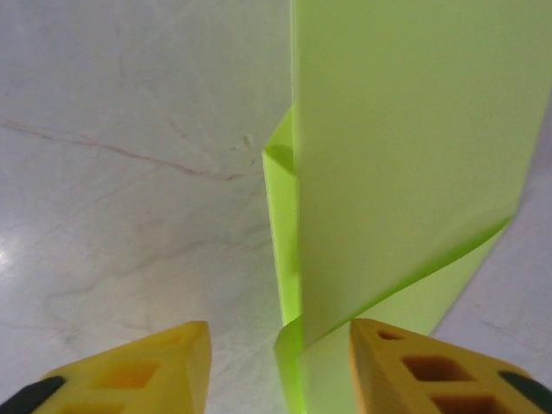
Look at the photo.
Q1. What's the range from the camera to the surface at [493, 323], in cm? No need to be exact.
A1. I'd say 14 centimetres.

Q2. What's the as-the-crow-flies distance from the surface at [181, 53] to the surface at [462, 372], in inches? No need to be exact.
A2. Estimated: 3 inches.

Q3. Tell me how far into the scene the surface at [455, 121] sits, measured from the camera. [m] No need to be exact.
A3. 0.10 metres, roughly.

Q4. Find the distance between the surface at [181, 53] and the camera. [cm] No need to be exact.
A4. 8 centimetres or so.

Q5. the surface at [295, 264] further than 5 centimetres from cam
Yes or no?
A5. yes

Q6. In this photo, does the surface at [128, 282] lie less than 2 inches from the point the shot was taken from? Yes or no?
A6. no

